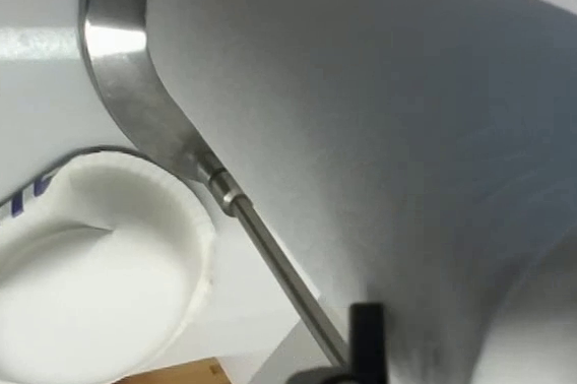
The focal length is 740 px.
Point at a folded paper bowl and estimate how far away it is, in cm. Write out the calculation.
Position in the image: (78, 308)
Edge pixels: (7, 202), (130, 374)
Apparent size = √((130 - 7)² + (374 - 202)²) = 211 px
Real size ≈ 11.2 cm
Distance = focal length · real size / apparent size = 740 · 11.2 / 211 = 39.3 cm
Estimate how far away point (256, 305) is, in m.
0.471
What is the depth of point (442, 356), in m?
0.141
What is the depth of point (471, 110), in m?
0.153
